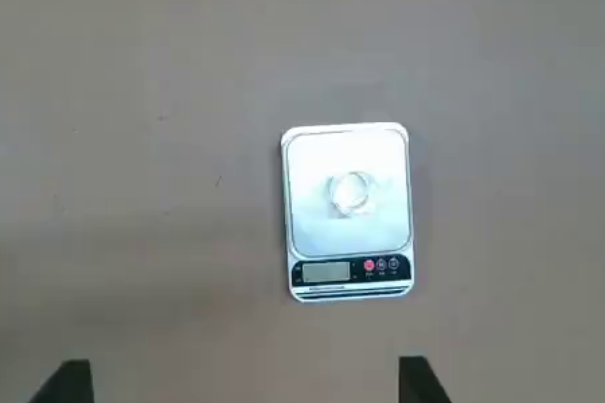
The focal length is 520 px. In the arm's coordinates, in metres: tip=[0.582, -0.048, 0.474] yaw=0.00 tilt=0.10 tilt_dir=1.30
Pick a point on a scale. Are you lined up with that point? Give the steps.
Scale: at (347, 183)
Going straight down, the gripper lands at: (262, 215)
Gap right in the picture ≈ 0.096 m
Gap up in the picture ≈ 0.039 m
Picture right, in the arm's axes = (cos(yaw), sin(yaw)) = (cos(0.00), sin(0.00)) = (1.000, 0.000)
Picture up, in the arm's axes = (-sin(yaw), cos(yaw)) = (0.000, 1.000)
Move = gap right * picture right + gap up * picture up = 0.096 * (1.000, 0.000) + 0.039 * (0.000, 1.000) = (0.096, 0.039) m
Goal = tip + move = (0.582, -0.048) + (0.096, 0.039) = (0.678, -0.009) m
Length of the move = sqrt(0.096^2 + 0.039^2) = 0.104 m
Lined up (within 0.02 m)? 0.104 >= 0.02, so no
